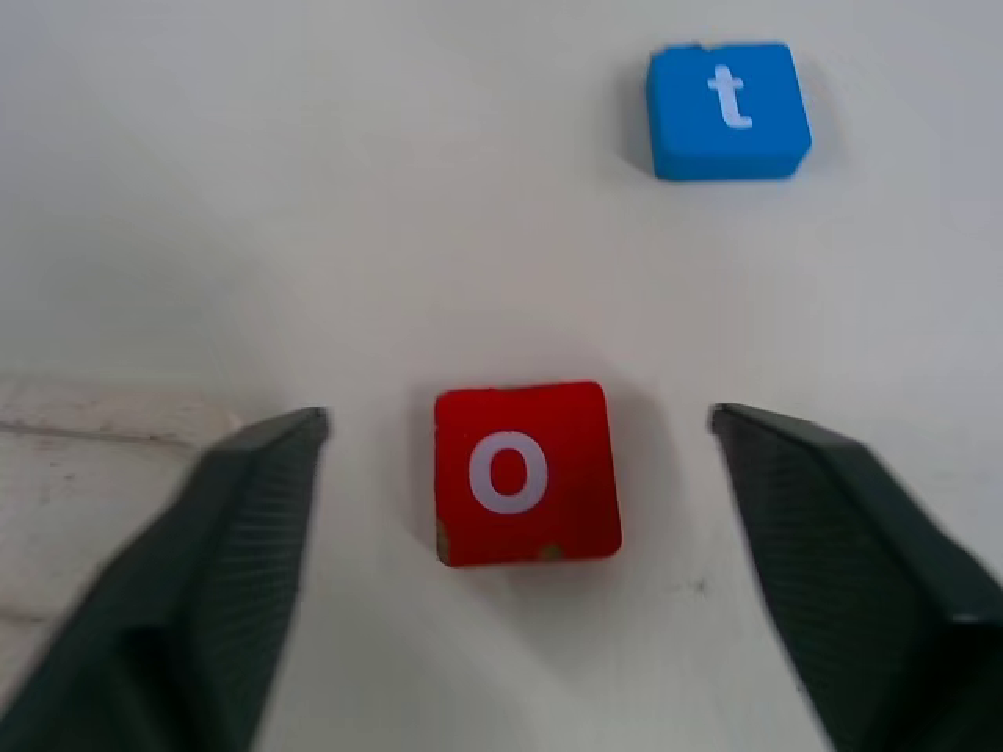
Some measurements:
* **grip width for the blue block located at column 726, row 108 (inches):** 1.3
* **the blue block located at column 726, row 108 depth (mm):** 133
